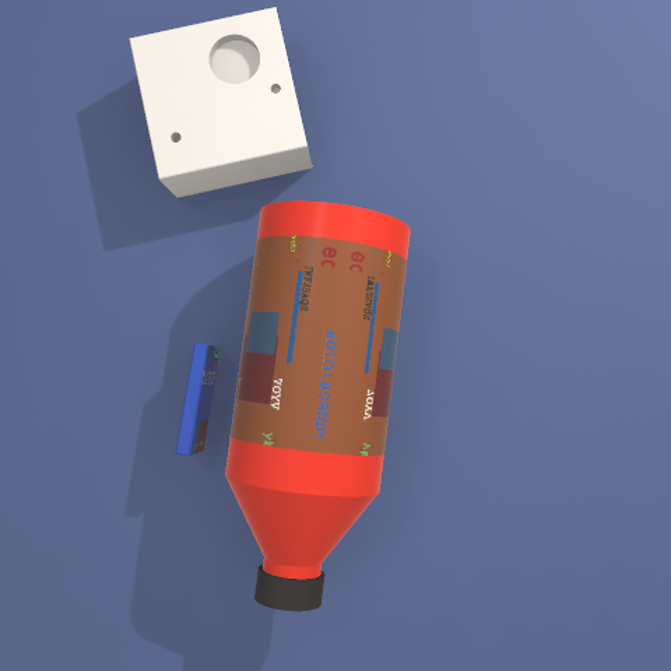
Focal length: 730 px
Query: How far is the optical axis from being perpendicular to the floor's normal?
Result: 85°
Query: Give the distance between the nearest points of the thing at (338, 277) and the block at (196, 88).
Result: 2.7 centimetres
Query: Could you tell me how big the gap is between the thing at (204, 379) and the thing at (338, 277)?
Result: 1.7 centimetres
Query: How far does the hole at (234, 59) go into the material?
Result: 0.6 centimetres
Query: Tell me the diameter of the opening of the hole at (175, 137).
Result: 0.5 centimetres
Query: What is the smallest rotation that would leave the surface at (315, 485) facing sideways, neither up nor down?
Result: 78°
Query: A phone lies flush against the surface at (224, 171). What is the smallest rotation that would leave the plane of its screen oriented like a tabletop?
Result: 89°
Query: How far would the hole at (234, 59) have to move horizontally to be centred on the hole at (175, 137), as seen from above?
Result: 4.7 centimetres
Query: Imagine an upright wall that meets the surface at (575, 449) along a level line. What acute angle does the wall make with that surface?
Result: 90°
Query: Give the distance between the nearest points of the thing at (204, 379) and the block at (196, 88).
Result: 7.8 centimetres
